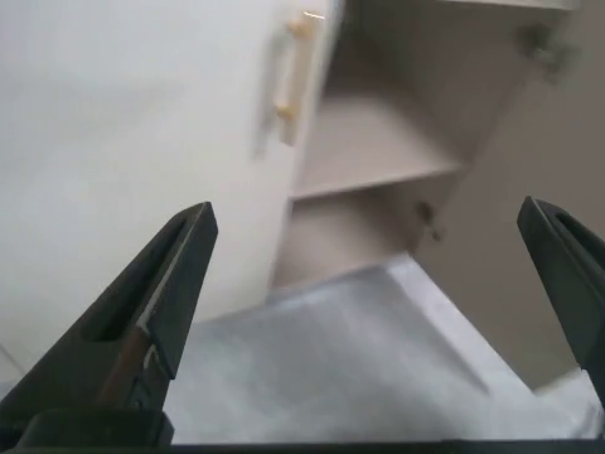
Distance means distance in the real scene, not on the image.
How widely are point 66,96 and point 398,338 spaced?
83.4cm

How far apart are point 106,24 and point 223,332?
0.689 meters

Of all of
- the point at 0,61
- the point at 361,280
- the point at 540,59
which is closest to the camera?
the point at 0,61

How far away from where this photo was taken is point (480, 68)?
67.9 cm

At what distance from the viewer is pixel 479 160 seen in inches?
28.33

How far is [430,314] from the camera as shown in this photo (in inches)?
40.26

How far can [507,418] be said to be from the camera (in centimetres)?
89.2

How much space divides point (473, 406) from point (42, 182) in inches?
36.00

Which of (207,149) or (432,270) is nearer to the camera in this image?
(207,149)

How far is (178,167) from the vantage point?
1.518 feet

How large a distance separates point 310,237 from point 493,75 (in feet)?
1.570

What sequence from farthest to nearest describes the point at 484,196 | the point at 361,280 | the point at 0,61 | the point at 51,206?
the point at 361,280
the point at 484,196
the point at 51,206
the point at 0,61

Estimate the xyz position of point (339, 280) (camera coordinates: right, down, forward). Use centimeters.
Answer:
(9.5, 13.4, 102.7)

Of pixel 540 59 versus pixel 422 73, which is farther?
pixel 422 73

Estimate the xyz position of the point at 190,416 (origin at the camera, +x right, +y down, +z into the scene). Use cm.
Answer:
(-20.7, 35.6, 78.5)

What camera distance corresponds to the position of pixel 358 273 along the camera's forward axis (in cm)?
105.4

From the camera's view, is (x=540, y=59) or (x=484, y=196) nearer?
(x=540, y=59)

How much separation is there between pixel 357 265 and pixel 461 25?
0.506 m

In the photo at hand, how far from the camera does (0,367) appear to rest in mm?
627

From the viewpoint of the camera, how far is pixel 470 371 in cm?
94.4

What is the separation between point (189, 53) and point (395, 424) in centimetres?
79.3

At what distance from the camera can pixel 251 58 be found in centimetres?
39.3

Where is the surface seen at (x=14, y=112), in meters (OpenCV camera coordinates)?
(-0.224, -0.089, 0.341)
